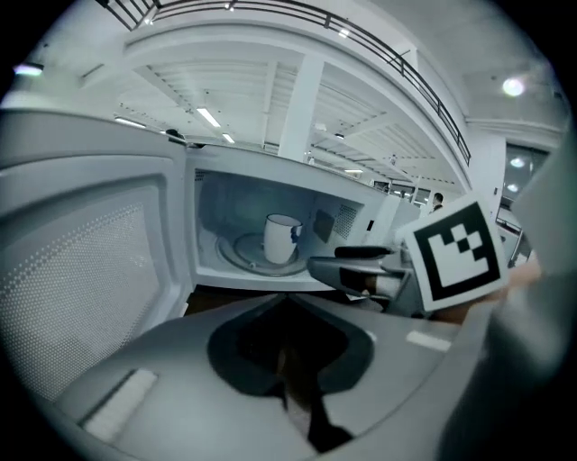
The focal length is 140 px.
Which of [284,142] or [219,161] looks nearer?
[219,161]

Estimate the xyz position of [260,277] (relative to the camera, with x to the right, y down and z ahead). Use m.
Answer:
(-0.051, 0.083, 0.234)

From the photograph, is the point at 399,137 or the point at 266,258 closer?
the point at 266,258

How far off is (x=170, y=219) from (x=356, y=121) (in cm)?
320.3

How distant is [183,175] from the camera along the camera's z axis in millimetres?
135

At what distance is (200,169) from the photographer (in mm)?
148

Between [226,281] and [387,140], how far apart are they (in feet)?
12.331

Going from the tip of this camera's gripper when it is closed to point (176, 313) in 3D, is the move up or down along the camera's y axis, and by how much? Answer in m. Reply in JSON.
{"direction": "down", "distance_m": 0.062}

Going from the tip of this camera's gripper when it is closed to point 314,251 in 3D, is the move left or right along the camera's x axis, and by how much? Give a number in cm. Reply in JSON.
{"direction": "right", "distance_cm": 5.6}

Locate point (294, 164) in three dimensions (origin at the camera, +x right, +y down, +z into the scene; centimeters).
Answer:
(0.8, -9.0, 17.1)

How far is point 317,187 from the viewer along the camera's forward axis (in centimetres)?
19.2

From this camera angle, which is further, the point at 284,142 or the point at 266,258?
the point at 284,142

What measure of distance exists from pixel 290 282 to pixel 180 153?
0.829 feet

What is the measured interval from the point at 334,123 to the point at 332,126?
14.1 cm

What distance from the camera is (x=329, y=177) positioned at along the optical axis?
7.39 inches

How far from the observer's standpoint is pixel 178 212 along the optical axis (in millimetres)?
142

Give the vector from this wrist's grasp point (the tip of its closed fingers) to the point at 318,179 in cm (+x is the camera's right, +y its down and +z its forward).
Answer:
(3.5, -12.9, 7.7)

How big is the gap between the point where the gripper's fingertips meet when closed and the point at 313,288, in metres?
0.162

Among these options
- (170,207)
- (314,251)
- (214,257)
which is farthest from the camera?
(314,251)

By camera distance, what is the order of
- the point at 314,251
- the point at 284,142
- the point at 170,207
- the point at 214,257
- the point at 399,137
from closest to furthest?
the point at 170,207 → the point at 214,257 → the point at 314,251 → the point at 284,142 → the point at 399,137

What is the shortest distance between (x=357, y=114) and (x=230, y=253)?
116.67 inches

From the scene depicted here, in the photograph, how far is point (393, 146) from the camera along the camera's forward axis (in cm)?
240.5

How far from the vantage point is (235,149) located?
14.8cm

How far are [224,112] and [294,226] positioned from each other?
4.126 m

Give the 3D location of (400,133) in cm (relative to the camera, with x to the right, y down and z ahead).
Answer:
(213.9, -187.7, 182.2)

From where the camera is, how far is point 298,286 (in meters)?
0.247

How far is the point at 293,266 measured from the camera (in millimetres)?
284
